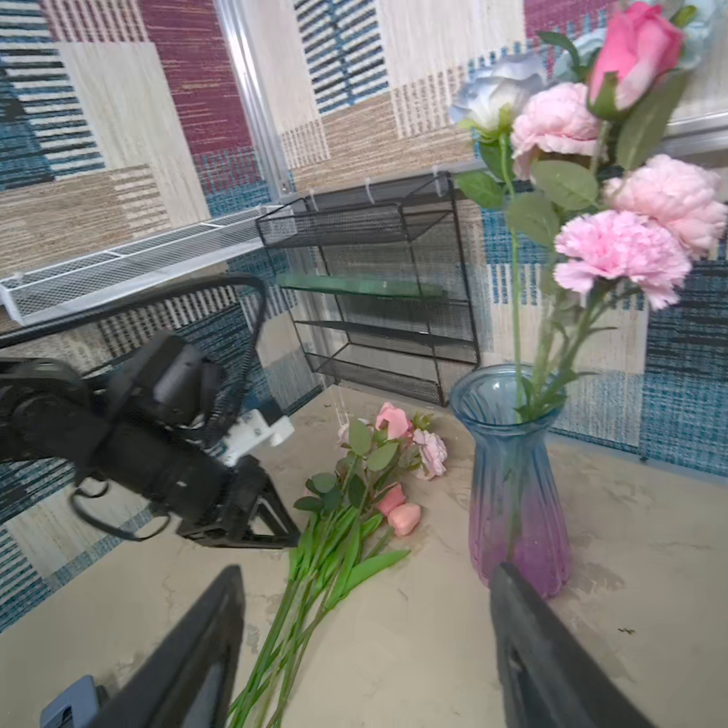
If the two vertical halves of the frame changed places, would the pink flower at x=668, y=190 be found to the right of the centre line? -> no
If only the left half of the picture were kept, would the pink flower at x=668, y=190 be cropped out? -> yes
